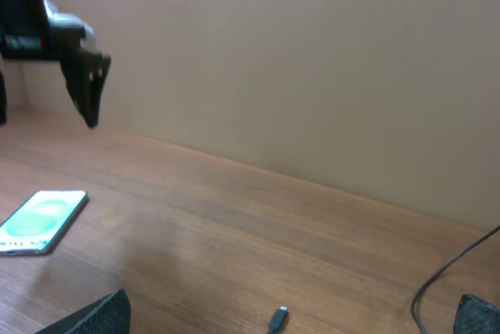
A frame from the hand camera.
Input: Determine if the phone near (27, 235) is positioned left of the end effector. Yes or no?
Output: Yes
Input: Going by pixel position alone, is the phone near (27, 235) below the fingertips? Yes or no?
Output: No
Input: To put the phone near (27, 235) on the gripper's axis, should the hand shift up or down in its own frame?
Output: Down
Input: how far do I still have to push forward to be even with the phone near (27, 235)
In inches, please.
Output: Roughly 10.1 inches
